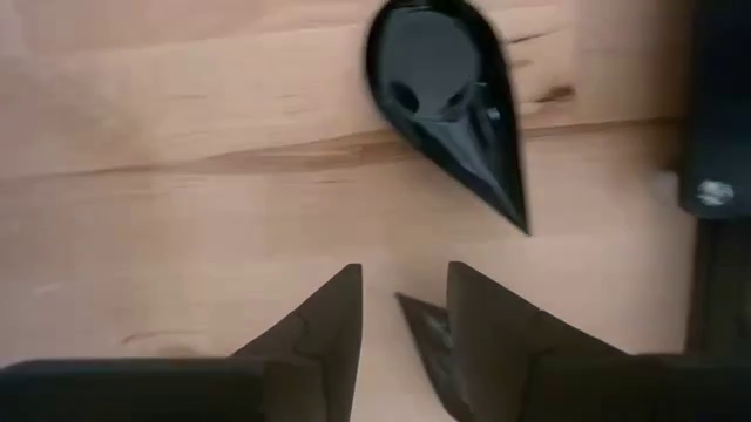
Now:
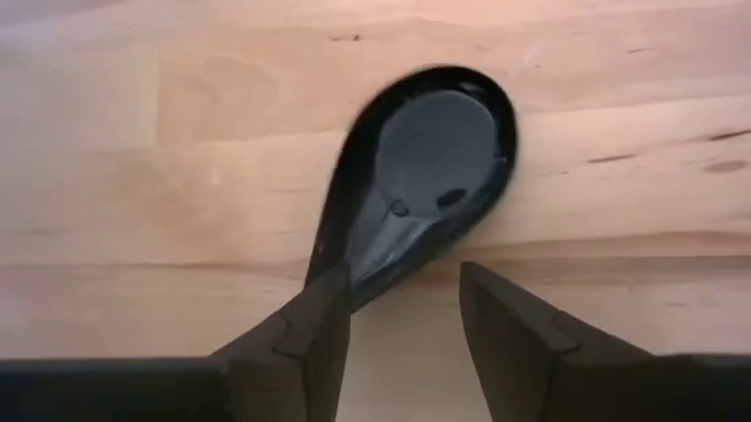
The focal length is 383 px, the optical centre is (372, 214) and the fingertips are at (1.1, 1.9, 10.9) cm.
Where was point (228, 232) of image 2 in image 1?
[135, 138]
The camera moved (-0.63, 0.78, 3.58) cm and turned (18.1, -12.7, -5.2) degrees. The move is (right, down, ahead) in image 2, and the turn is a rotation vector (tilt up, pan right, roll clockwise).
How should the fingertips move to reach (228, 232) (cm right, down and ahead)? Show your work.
In image 1: (135, 138)
Lens distortion: small, but the shift is too small to rely on once the turn is undone
Depth by eye ≈ 14.2 cm
Right of the camera = (x - centre x) · depth / focal length = (228 - 372) · 14.2 / 383 = -5.3 cm
Down from the camera = (y - centre y) · depth / focal length = (232 - 214) · 14.2 / 383 = 0.7 cm
From the fingertips = (right, down, depth) - fingertips = (-5.3, 0.7, 14.2) - (1.1, 1.9, 10.9) = (-6.4, -1.2, 3.3) cm
Between the fingers? no
